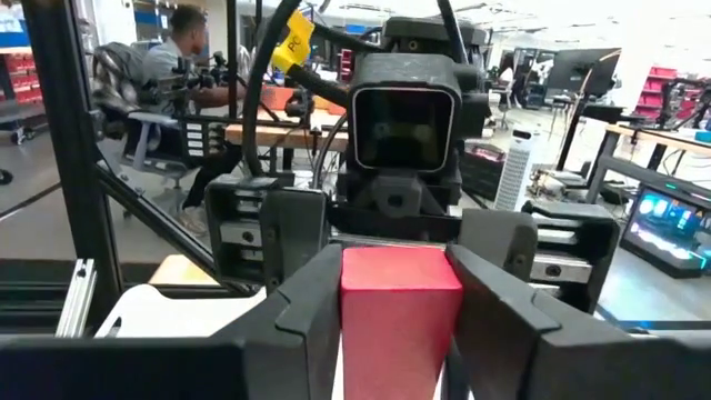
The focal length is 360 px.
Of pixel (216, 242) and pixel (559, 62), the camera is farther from pixel (559, 62).
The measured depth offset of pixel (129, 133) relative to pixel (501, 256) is 1.57 meters.
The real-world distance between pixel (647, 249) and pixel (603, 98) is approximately 1.76 meters.
